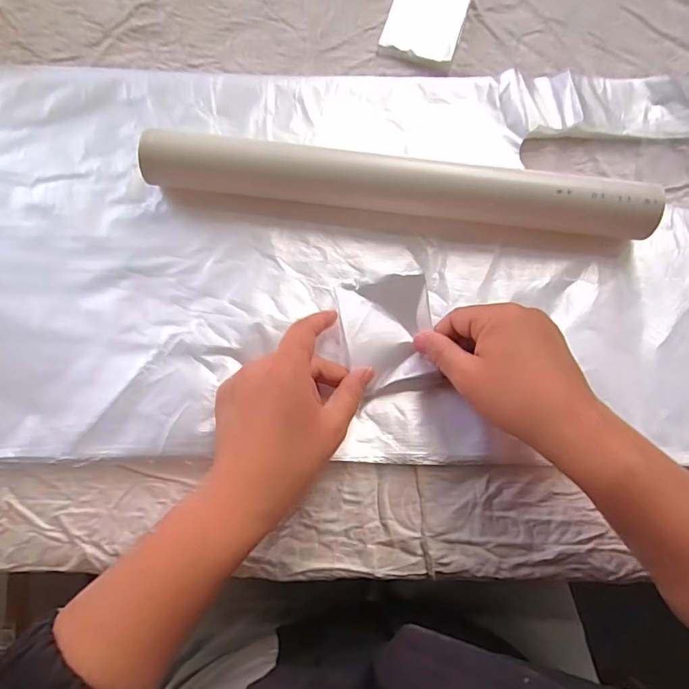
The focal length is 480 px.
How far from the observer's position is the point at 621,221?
1.108 feet

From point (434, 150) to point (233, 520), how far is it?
30.5 cm

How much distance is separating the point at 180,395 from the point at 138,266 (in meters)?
0.101

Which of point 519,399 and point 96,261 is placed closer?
point 519,399

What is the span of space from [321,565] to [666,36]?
521 millimetres

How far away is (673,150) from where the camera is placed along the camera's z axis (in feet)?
1.276

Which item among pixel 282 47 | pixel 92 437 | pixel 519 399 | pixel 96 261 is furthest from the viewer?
pixel 282 47

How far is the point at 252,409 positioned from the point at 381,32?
343 mm

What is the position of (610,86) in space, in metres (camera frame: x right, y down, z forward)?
(0.217, -0.210, 0.396)

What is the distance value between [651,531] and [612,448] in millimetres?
45

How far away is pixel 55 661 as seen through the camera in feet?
0.733

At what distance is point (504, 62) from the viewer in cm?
41.2

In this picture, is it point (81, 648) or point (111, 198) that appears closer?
point (81, 648)

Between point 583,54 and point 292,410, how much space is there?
0.395m

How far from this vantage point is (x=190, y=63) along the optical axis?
15.98 inches

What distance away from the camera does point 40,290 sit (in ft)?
1.124

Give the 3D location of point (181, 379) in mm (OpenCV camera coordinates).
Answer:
(-110, 24, 327)

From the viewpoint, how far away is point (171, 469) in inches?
12.49

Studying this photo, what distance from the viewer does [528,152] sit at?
0.385 metres

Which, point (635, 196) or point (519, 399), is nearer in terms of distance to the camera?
point (519, 399)

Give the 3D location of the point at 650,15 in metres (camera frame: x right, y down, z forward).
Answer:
(0.273, -0.293, 0.432)

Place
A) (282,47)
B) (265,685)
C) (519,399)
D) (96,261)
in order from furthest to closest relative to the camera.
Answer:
(282,47) → (96,261) → (519,399) → (265,685)

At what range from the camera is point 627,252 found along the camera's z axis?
35.8 centimetres
